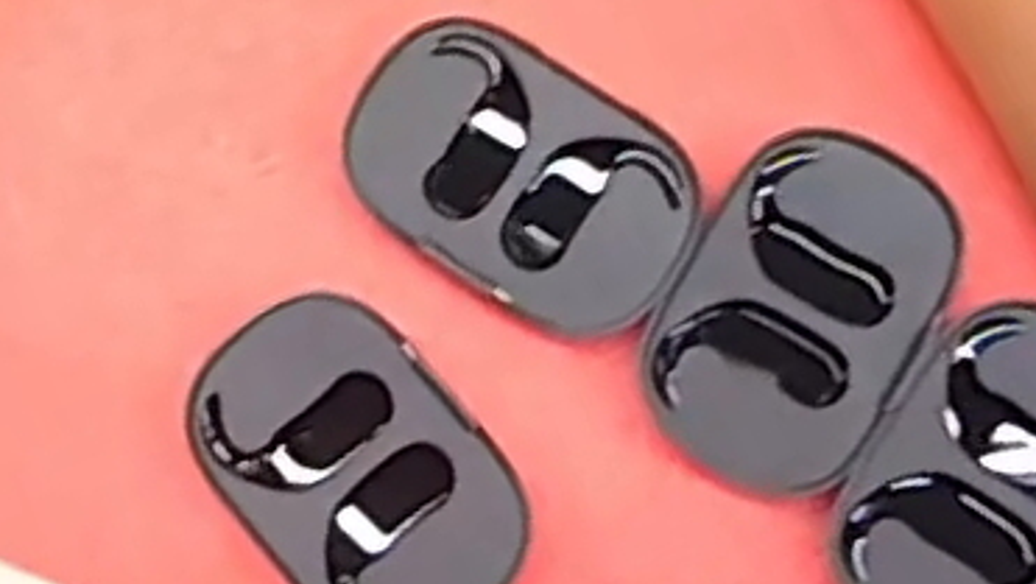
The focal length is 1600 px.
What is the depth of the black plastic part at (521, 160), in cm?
40.4
